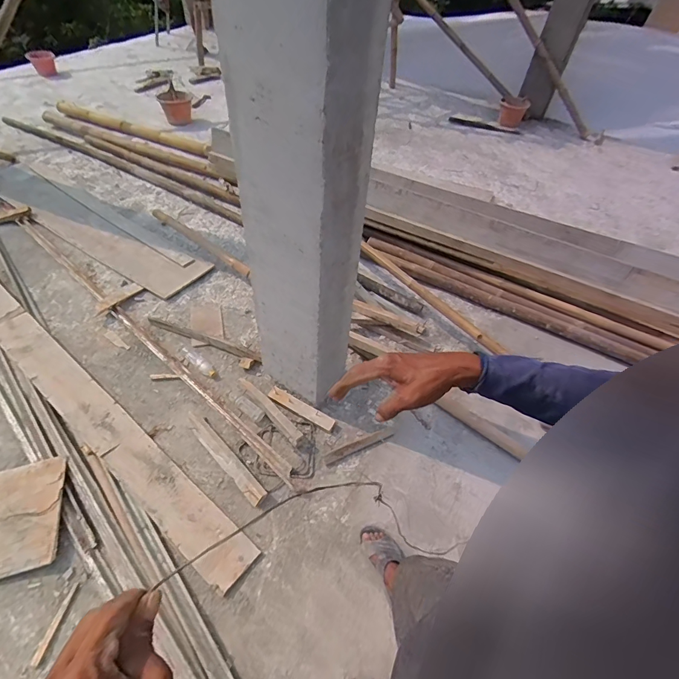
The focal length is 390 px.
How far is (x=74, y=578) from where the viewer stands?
1.268m

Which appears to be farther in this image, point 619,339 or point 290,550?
point 619,339

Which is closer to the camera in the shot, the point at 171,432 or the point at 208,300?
the point at 171,432

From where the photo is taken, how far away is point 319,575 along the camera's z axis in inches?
51.93

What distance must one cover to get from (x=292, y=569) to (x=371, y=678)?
1.222 ft

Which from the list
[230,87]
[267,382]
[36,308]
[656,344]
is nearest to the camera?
[230,87]

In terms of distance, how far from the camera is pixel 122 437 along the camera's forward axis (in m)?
1.554

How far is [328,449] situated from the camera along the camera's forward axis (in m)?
1.599

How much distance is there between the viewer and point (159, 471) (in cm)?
148.7

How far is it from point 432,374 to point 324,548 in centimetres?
117.0

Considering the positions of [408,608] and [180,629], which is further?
[180,629]

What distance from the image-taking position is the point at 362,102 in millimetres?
882

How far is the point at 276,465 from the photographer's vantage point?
1526 mm

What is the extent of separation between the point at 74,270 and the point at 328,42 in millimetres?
2183

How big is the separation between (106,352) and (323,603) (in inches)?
56.77

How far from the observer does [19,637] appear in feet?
3.831

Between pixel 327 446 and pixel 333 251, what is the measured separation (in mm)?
861

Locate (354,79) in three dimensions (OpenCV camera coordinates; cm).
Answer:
(3.2, -54.0, 81.6)

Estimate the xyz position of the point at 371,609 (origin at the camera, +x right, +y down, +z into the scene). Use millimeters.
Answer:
(104, 866, 1262)

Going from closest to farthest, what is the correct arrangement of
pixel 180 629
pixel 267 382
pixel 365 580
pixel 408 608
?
pixel 408 608 < pixel 180 629 < pixel 365 580 < pixel 267 382

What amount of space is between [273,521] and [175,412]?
631 millimetres

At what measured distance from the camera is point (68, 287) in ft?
7.102

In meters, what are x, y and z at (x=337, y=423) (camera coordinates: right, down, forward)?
(-0.009, 0.358, 1.683)
